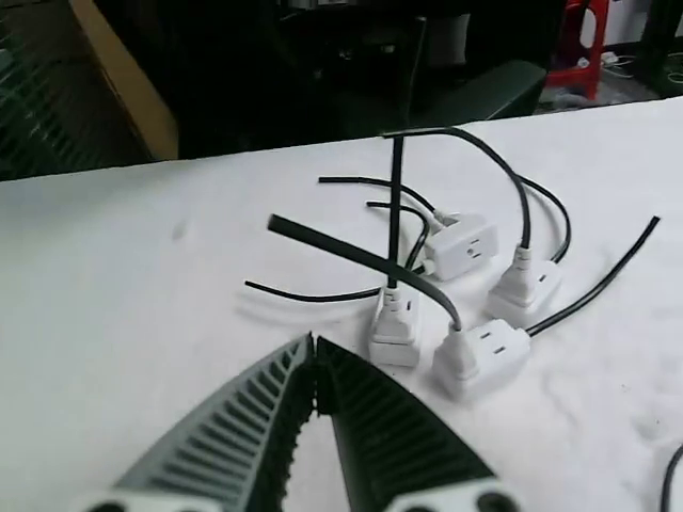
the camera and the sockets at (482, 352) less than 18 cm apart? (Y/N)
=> N
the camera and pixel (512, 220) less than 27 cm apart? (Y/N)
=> N
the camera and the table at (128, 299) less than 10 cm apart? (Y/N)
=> N
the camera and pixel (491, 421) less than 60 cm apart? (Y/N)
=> Y
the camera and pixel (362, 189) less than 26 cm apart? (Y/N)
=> N
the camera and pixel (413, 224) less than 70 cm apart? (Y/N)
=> Y
